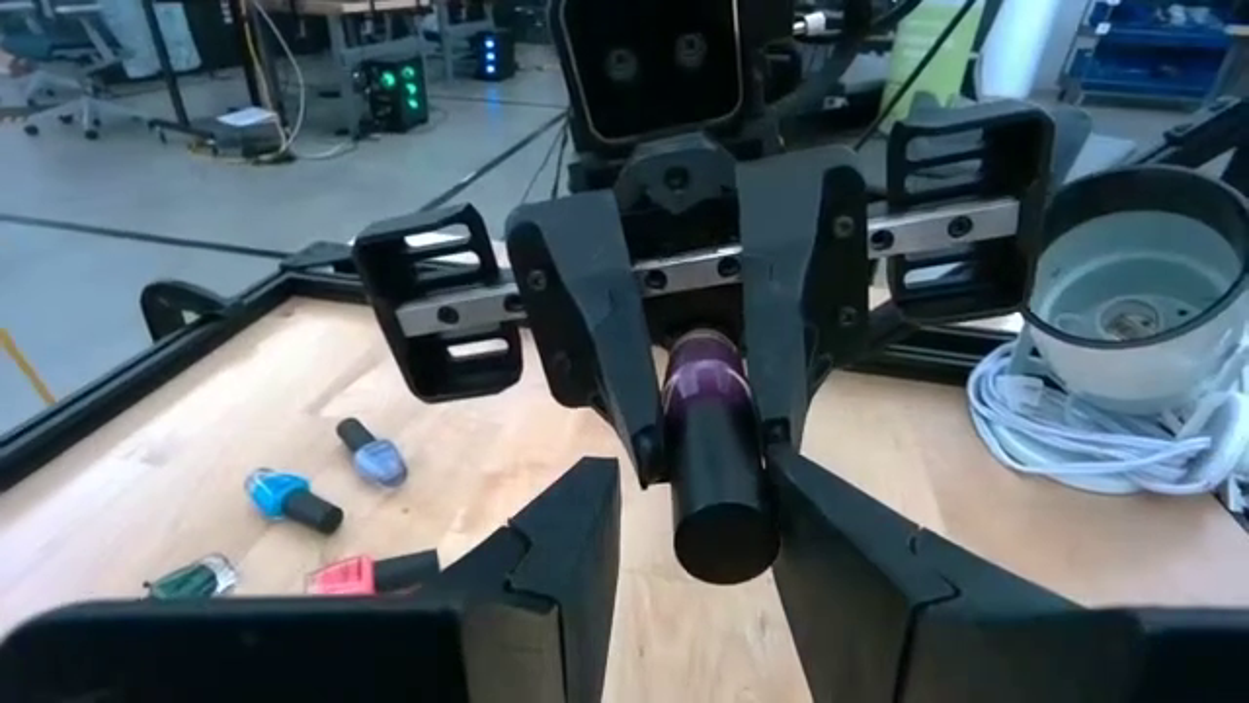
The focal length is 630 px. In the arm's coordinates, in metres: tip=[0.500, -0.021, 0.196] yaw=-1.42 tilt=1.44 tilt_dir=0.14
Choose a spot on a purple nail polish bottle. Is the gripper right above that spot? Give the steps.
Purple nail polish bottle: pixel (697, 375)
Going straight down, the gripper lands at: (687, 468)
Offset right in the picture ≈ 0.003 m
Offset up in the picture ≈ 0.019 m
Picture right, in the arm's axes = (cos(yaw), sin(yaw)) = (cos(-1.42), sin(-1.42)) = (0.150, -0.989)
Picture up, in the arm's axes = (-sin(yaw), cos(yaw)) = (0.989, 0.150)
Move = offset right * picture right + offset up * picture up = 0.003 * (0.150, -0.989) + 0.019 * (0.989, 0.150) = (0.019, 0.000) m
New position = tip + move = (0.500, -0.021) + (0.019, 0.000) = (0.519, -0.021) m
Length of the move = sqrt(0.019^2 + 0.000^2) = 0.019 m
Lined up (within 0.02 m)? 0.019 < 0.02, so yes
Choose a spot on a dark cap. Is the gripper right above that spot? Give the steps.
Dark cap: pixel (717, 498)
Going straight down, the gripper lands at: (687, 468)
Offset right in the picture ≈ 0.001 m
Offset up in the picture ≈ -0.018 m
Picture right, in the arm's axes = (cos(yaw), sin(yaw)) = (cos(-1.42), sin(-1.42)) = (0.150, -0.989)
Picture up, in the arm's axes = (-sin(yaw), cos(yaw)) = (0.989, 0.150)
Move = offset right * picture right + offset up * picture up = 0.001 * (0.150, -0.989) + (-0.018) * (0.989, 0.150) = (-0.018, -0.004) m
New position = tip + move = (0.500, -0.021) + (-0.018, -0.004) = (0.482, -0.025) m
Length of the move = sqrt((-0.018)^2 + (-0.004)^2) = 0.018 m
Lined up (within 0.02 m)? 0.018 < 0.02, so yes
